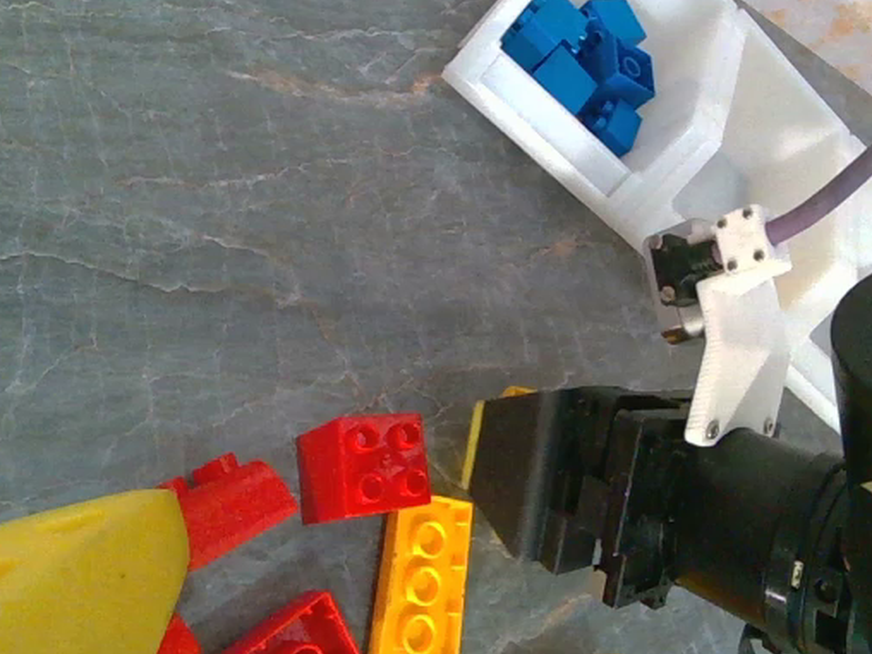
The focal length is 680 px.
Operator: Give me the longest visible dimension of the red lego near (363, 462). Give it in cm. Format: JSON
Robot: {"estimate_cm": 4.7}
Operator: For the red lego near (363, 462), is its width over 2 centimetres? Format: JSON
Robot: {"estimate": true}
